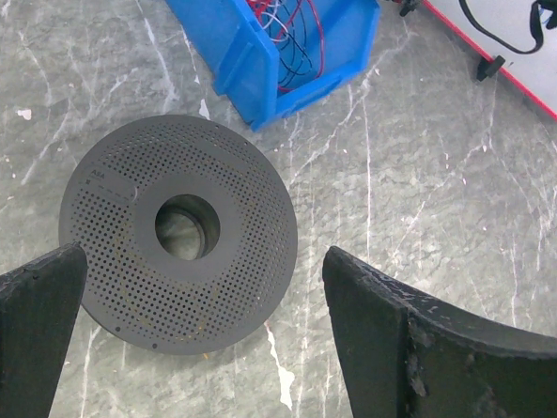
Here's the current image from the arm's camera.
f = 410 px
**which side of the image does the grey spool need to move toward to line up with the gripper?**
right

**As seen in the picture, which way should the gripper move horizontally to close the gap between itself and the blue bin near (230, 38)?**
right

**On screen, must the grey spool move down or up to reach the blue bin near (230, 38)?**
up

